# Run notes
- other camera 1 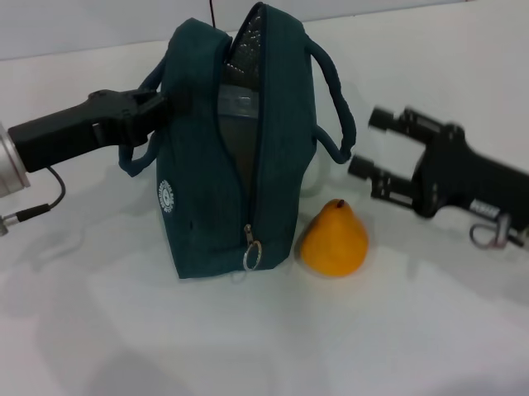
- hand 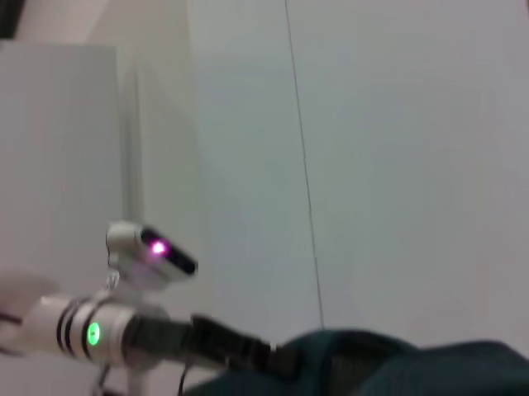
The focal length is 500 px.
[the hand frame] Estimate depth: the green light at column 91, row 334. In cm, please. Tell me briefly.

Depth: 40.0 cm.

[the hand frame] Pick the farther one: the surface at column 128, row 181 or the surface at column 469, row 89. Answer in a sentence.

The farther one is the surface at column 128, row 181.

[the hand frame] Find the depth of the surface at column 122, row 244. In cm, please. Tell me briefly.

Looks like 43.3 cm.

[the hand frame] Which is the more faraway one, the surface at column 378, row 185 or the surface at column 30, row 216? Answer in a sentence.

The surface at column 30, row 216 is deeper.

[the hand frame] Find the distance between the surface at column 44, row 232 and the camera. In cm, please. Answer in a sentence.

The surface at column 44, row 232 sits about 132.7 cm away.

